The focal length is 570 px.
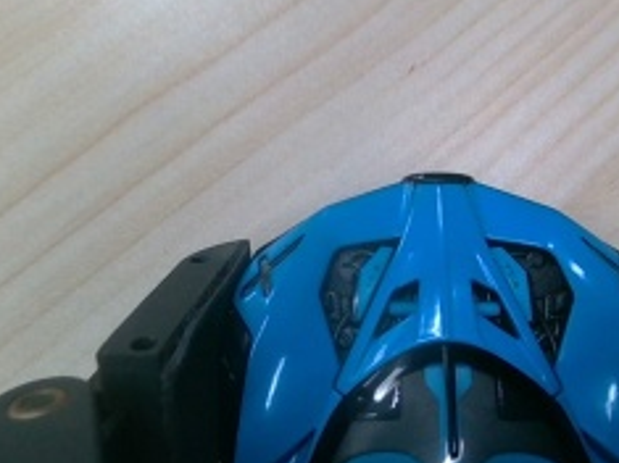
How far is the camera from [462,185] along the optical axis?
81mm

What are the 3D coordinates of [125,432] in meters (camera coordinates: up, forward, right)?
(-0.023, 0.068, -0.021)

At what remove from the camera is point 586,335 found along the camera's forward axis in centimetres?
6.9

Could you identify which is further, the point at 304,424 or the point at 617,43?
the point at 617,43

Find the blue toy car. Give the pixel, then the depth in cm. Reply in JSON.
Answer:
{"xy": [443, 348], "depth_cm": 6.9}

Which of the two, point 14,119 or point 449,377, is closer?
point 449,377

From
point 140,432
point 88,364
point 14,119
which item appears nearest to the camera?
point 140,432

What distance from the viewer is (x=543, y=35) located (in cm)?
12.5

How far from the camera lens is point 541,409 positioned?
6.6 centimetres

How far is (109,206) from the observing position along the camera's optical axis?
0.126 meters

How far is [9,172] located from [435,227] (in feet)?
0.323

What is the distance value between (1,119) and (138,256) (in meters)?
0.048

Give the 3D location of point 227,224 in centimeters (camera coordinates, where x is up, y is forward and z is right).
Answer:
(0.1, 12.1, -1.6)

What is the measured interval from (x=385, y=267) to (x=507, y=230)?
18mm

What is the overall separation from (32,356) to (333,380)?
0.240 feet

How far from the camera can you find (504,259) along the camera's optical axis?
0.247 ft

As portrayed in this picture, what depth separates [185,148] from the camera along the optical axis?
5.02 inches

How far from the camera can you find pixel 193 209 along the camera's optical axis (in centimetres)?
12.3
